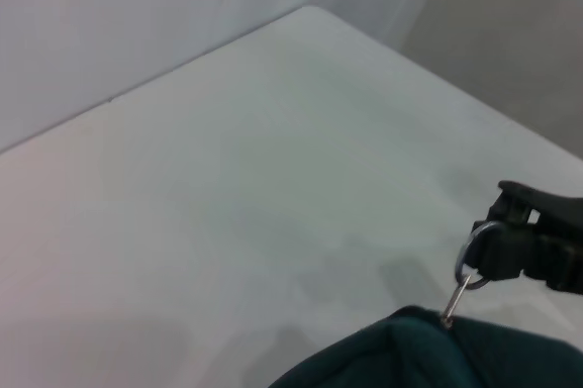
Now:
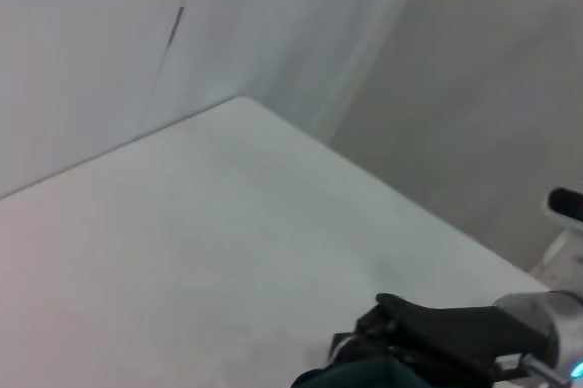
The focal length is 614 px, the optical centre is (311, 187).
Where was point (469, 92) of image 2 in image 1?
out of view
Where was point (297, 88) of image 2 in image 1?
out of view
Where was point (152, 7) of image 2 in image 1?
out of view
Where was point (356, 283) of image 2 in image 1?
[437, 195]
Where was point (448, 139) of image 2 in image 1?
[526, 47]
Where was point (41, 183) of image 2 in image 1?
[117, 98]
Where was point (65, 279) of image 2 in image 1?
[147, 192]
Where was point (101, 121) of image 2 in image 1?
[170, 32]
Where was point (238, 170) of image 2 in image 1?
[310, 82]
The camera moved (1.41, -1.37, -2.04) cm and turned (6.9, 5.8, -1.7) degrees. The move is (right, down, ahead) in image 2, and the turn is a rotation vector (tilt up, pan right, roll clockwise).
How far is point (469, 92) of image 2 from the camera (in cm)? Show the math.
In image 1: out of view, so can't triangulate
Depth by eye: about 139.8 cm
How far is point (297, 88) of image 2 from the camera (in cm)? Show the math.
In image 1: out of view, so can't triangulate
Depth by eye: about 99.0 cm
